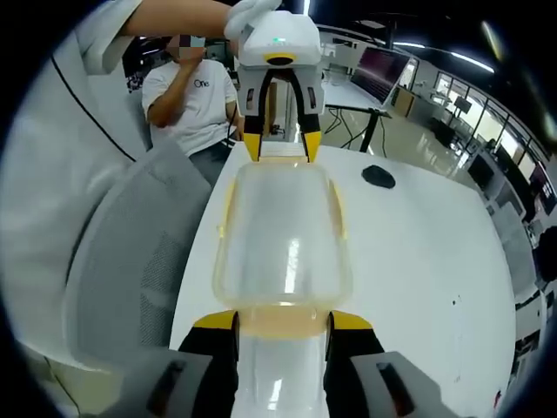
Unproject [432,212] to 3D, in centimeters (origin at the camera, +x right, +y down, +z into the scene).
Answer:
(45.9, -3.1, 41.0)

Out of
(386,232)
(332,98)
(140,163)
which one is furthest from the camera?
(332,98)

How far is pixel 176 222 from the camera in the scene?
1.090ft

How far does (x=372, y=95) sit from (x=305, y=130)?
53.7cm

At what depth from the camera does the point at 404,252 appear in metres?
0.335

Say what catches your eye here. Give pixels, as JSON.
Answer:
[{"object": "grey mesh chair", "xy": [130, 270]}]

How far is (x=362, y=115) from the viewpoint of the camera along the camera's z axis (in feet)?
9.210

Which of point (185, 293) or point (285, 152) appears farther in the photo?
point (285, 152)

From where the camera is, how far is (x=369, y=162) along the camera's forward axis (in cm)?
51.3

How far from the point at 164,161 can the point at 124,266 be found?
0.707 ft

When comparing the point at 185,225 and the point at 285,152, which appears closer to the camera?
the point at 185,225

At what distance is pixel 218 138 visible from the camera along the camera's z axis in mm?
729

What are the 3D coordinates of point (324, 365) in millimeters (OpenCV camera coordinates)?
(70, 224, 216)

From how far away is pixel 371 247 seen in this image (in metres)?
0.341

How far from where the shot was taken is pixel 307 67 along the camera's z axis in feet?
0.491

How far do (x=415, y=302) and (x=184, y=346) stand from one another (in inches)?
15.55

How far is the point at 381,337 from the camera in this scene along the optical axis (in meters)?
0.237

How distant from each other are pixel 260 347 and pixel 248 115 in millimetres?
325
